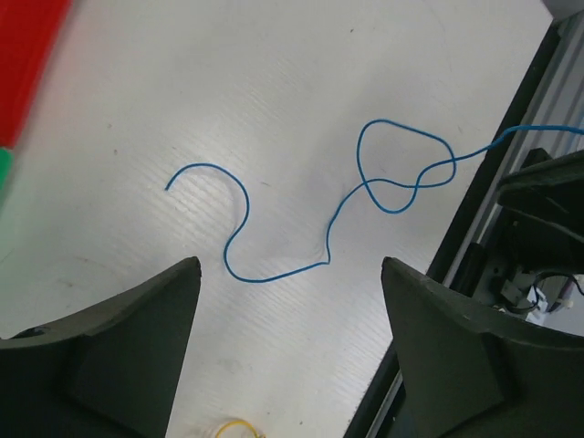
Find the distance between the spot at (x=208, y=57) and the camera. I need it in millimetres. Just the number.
253
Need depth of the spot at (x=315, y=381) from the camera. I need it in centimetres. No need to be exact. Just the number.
28
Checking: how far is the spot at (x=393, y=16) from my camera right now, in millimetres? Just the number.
320
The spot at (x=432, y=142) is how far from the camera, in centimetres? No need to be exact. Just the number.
33
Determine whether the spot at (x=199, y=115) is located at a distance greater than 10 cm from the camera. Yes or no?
yes
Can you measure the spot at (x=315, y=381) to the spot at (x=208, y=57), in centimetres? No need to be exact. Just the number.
25
